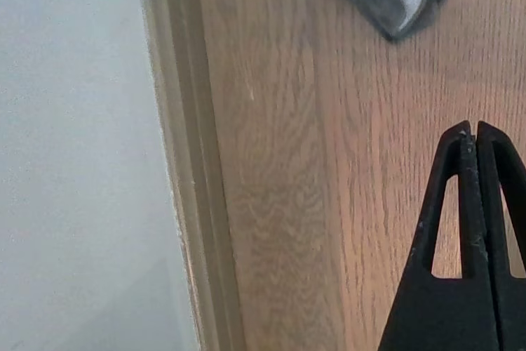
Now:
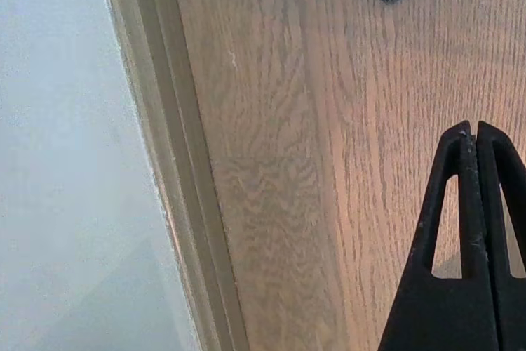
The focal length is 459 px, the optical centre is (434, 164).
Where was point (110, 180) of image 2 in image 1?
[137, 197]
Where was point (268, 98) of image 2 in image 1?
[281, 129]
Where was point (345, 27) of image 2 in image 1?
[353, 65]
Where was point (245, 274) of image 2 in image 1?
[250, 300]
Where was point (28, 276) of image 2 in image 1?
[63, 278]
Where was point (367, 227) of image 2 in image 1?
[369, 253]
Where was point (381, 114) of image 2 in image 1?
[384, 144]
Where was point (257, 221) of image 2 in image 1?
[264, 247]
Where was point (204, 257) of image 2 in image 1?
[213, 280]
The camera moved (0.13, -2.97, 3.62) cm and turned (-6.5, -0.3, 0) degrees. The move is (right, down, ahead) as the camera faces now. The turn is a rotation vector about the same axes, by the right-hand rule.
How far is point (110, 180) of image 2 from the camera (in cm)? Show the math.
Same point in image 1: (137, 197)
Lens distortion: small
Without the rotation = (137, 197) rotated by (6.5, 0.3, 0) degrees = (141, 145)
Shift in y = 145 - 180 = -35 px
Pixels from centre = 145 - 164 = -19 px
Depth = (focal length * move down - pixels from centre * move ahead) / shift = (459 * (-2.97) - (-19) * 3.62) / (-35) = (-1363.23 - (-68.78)) / (-35) = -1294.45 / (-35) = 37.0 cm
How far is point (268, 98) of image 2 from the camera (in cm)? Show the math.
Same point in image 1: (281, 129)
Lens distortion: small
Without the rotation = (281, 129) rotated by (6.5, 0.3, 0) degrees = (281, 76)
Shift in y = 76 - 98 = -22 px
Pixels from centre = 76 - 164 = -88 px
Depth = (focal length * move down - pixels from centre * move ahead) / shift = (459 * (-2.97) - (-88) * 3.62) / (-22) = (-1363.23 - (-318.56)) / (-22) = -1044.67 / (-22) = 47.5 cm
